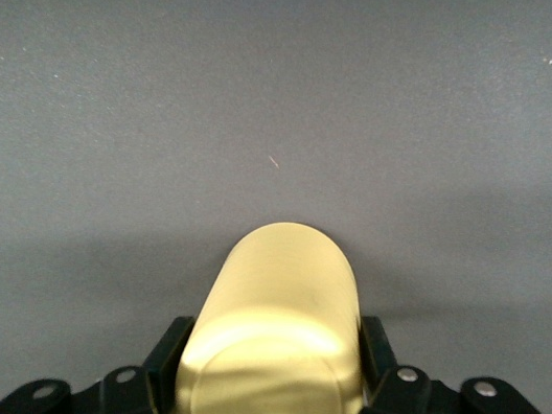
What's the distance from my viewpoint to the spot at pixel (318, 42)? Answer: 0.187 m.
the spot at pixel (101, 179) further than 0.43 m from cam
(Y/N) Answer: N.
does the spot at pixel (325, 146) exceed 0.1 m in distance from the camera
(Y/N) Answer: Y.
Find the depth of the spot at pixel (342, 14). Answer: 0.184 m.
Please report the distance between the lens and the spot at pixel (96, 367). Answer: 0.215 m.
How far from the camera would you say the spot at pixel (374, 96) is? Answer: 0.188 m.
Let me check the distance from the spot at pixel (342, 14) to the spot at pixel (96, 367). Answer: 0.215 m.
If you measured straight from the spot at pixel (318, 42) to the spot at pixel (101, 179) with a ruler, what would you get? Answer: 0.124 m.
